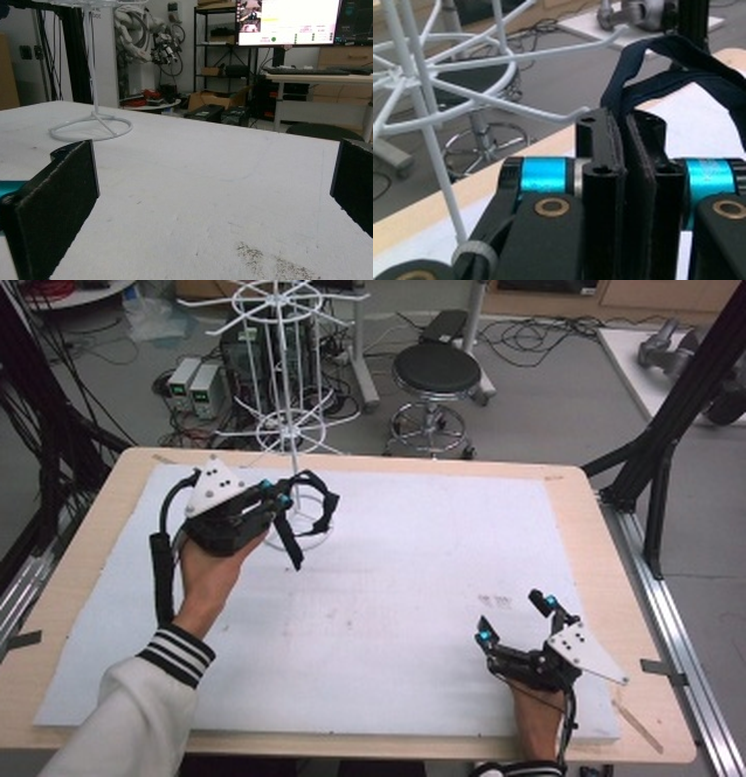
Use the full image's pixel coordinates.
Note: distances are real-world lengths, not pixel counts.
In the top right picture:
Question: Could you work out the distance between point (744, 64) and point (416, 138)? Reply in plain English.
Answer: Best guess: 155 cm.

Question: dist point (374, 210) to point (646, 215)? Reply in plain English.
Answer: Best guess: 158 cm.

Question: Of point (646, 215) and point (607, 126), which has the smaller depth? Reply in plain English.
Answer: point (646, 215)

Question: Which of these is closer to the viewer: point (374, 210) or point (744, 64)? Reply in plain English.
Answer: Point (744, 64) is closer.

